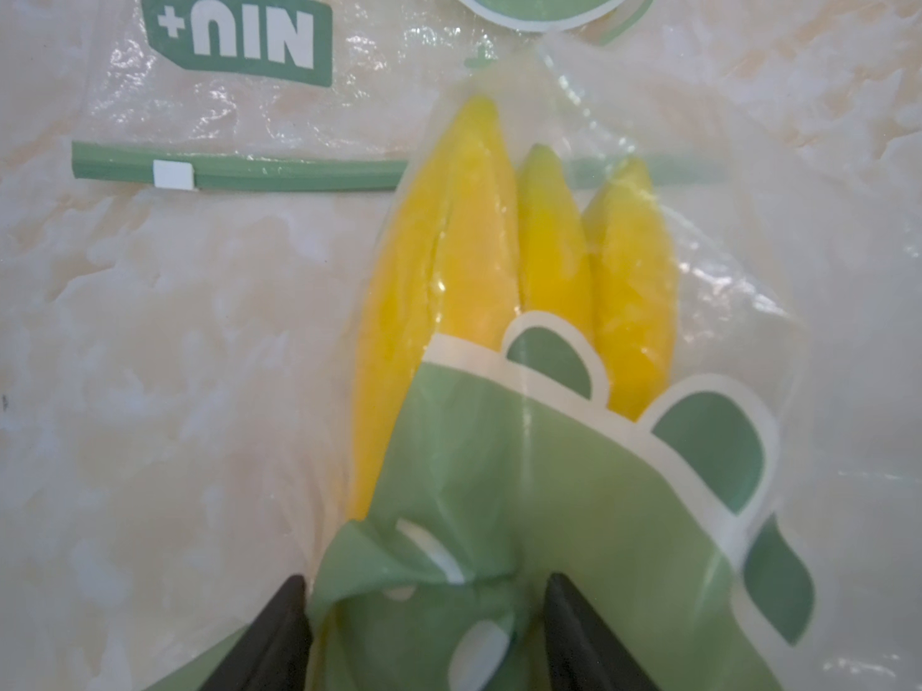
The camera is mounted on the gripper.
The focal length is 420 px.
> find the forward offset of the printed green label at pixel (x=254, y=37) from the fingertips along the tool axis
The forward offset of the printed green label at pixel (x=254, y=37) from the gripper's fingertips along the tool axis is 124 millimetres.
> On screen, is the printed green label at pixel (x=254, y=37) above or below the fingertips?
In the 2D image, the printed green label at pixel (x=254, y=37) is above the fingertips.
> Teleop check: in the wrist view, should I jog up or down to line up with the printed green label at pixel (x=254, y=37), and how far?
In the gripper's frame, the printed green label at pixel (x=254, y=37) sits relative to its pointing line, up or down, at 118 millimetres up.
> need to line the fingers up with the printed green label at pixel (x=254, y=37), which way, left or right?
The lateral correction needed for the printed green label at pixel (x=254, y=37) is to the left.
